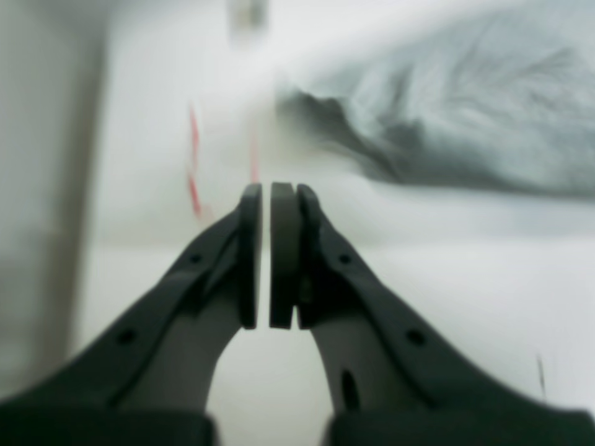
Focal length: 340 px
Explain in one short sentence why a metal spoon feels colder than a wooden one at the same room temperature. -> Metal conducts heat away from your hand faster than wood does.
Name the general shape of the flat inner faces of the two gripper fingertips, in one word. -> Rectangular
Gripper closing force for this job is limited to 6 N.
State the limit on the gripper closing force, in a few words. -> 6 N
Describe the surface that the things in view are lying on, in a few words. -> A plain white surface
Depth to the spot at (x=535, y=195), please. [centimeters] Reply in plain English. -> The spot at (x=535, y=195) sits about 29.2 cm away.
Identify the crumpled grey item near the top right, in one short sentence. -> It is a piece of grey fabric, possibly a garment.
